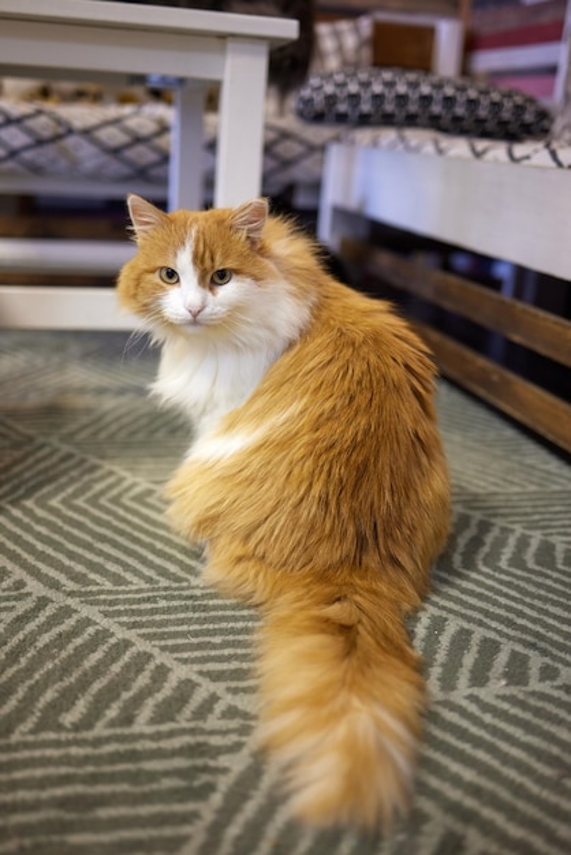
- The cushion on chair at column 422, row 103: how long, in meters? No need to be exact. Format: JSON
- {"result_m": 0.4}
- Find the distance between the cushion on chair at column 422, row 103 and the camera. (Unit: meters) No need to be exact. Format: JSON
- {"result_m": 2.1}
